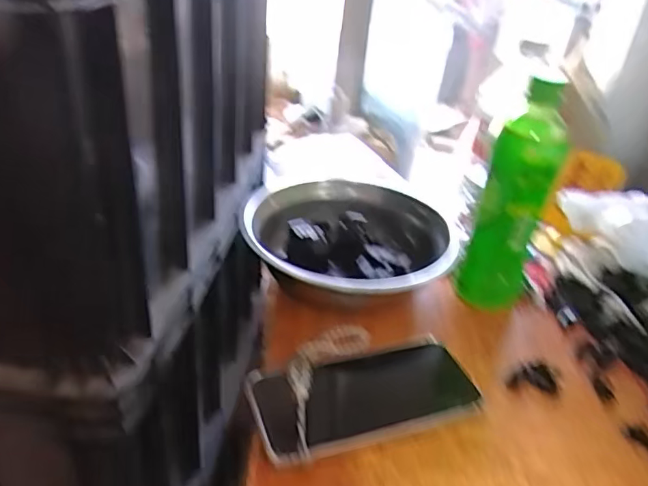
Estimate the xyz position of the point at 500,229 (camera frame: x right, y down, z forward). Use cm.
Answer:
(15.3, -1.2, 47.1)

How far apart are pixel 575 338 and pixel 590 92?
1199 millimetres

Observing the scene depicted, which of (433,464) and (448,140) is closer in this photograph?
(433,464)

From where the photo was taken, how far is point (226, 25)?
0.53 metres

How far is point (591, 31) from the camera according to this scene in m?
1.43

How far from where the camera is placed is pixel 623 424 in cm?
40.8

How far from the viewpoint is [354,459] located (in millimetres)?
358

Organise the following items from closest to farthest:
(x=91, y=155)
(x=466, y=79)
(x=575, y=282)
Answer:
(x=91, y=155) → (x=575, y=282) → (x=466, y=79)

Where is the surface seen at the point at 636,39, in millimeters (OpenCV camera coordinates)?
(775, -504, 1347)

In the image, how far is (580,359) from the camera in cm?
46.6

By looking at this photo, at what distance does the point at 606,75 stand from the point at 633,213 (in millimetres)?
1139

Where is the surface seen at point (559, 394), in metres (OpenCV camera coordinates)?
(0.186, 0.120, 0.430)

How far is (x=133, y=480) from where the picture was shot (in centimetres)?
48.1

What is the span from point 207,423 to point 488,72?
1471 millimetres

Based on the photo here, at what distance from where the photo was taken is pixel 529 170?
0.44 m

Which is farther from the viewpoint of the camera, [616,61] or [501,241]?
[616,61]

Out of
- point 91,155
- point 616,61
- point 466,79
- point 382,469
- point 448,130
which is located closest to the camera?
point 382,469

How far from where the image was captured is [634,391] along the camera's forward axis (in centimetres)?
43.1

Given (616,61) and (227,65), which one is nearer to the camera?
(227,65)

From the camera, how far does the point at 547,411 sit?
415 millimetres

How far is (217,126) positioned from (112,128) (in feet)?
0.94

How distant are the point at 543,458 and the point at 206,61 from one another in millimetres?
457

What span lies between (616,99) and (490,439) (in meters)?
1.36
